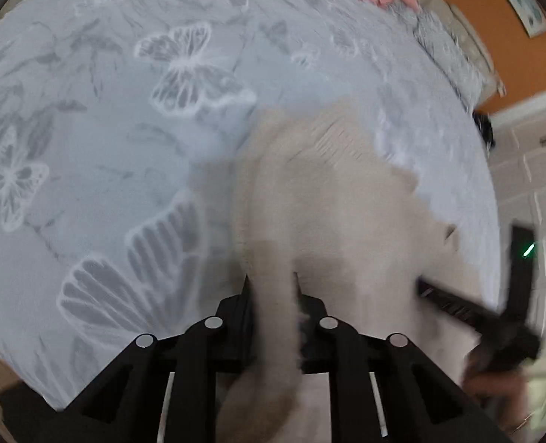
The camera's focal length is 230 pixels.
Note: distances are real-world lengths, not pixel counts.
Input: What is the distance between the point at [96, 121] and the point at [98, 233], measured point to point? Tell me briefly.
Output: Looks like 7.4 cm.
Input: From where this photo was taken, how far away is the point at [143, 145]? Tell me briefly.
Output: 12.0 cm or so.
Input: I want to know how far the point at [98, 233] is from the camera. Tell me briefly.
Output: Close to 10.0 cm.
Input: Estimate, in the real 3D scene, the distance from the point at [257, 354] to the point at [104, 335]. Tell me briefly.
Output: It comes to 8.8 cm.
